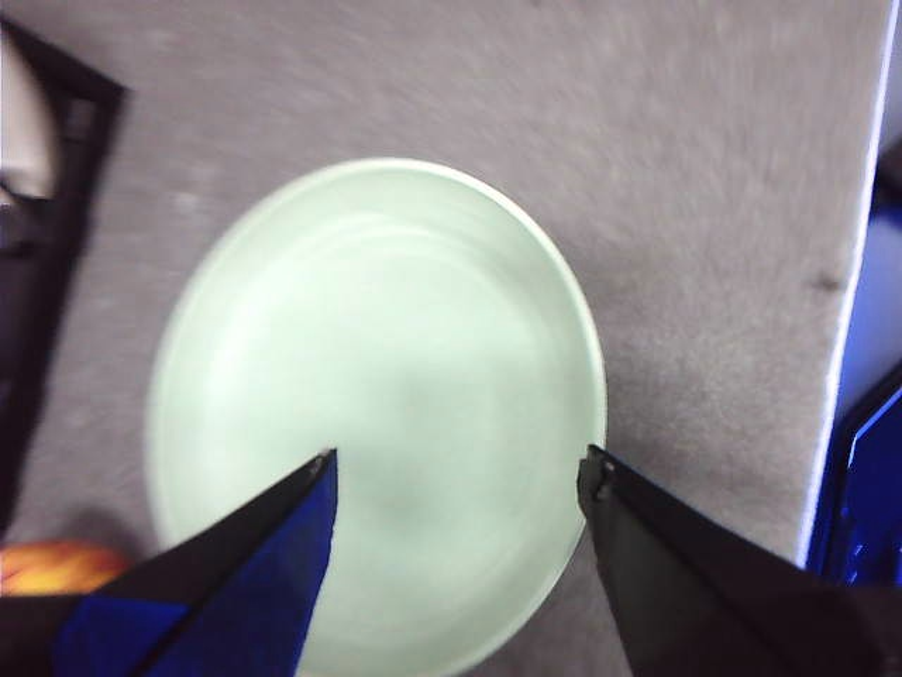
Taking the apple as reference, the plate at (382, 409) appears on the right side in the photo.
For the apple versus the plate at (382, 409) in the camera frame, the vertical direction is down.
